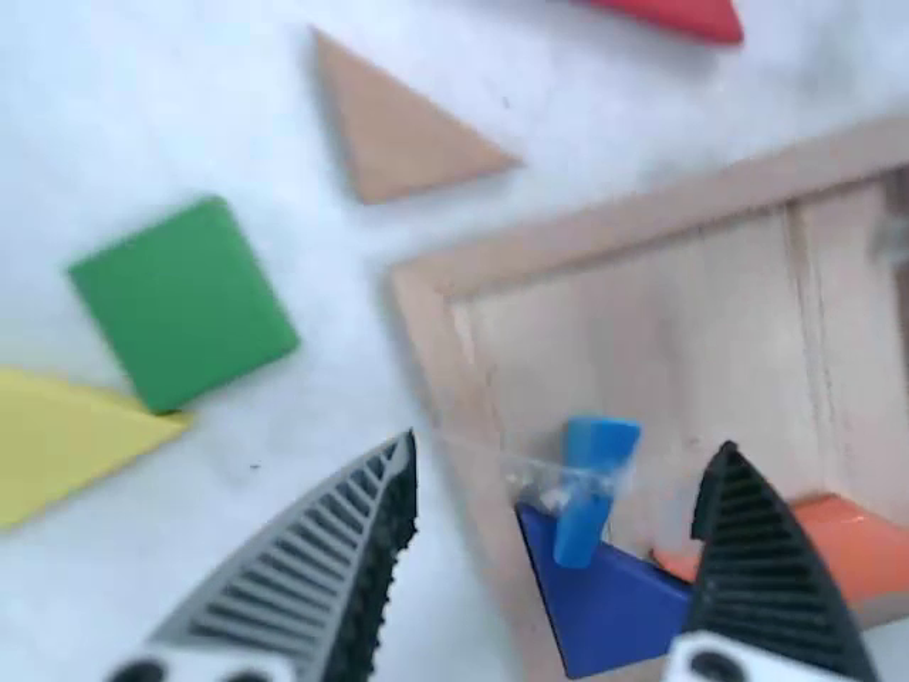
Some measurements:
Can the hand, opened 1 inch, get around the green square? No.
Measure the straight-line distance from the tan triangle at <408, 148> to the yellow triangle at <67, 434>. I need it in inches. 3.9 inches.
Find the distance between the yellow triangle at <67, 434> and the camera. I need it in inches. 5.6 inches.
